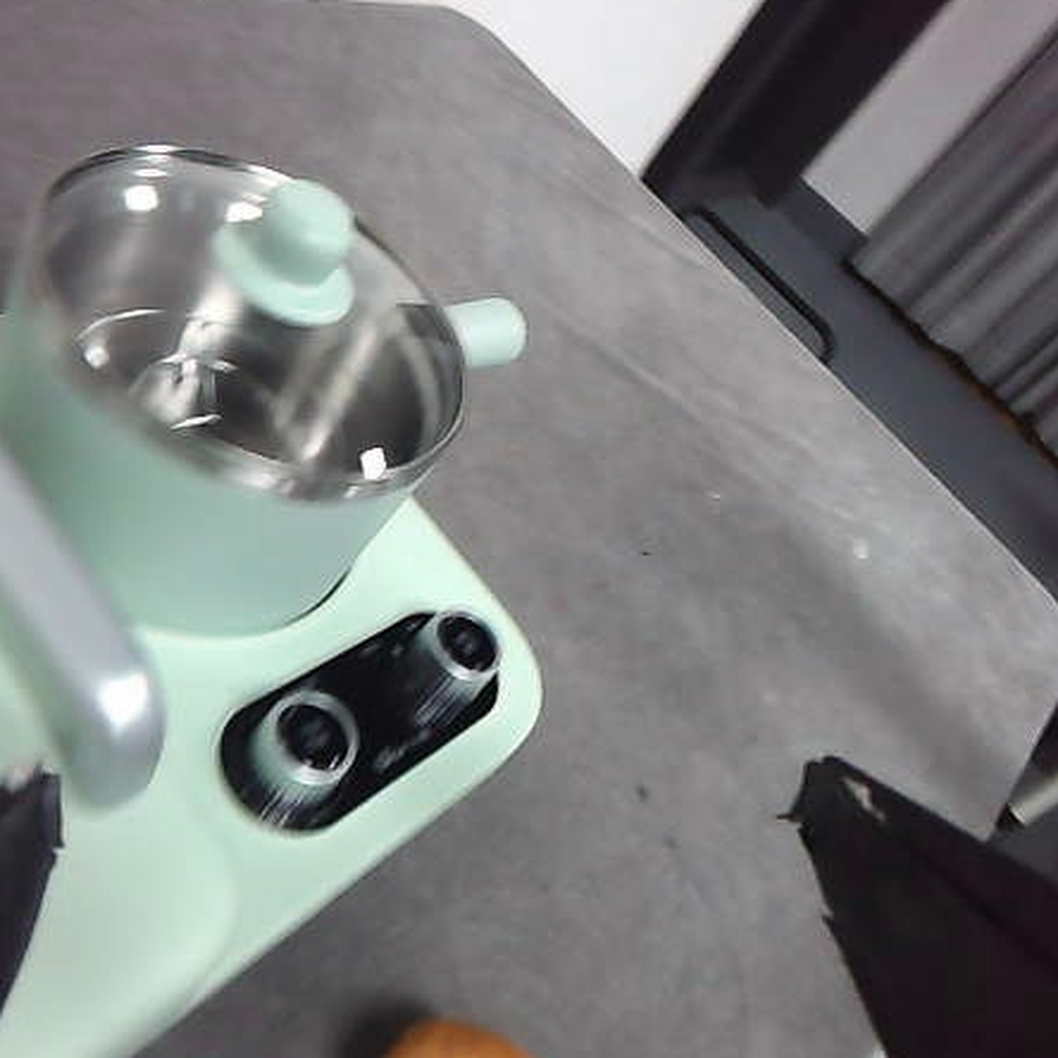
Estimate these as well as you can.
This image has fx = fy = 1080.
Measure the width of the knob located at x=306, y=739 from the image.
3.8 cm
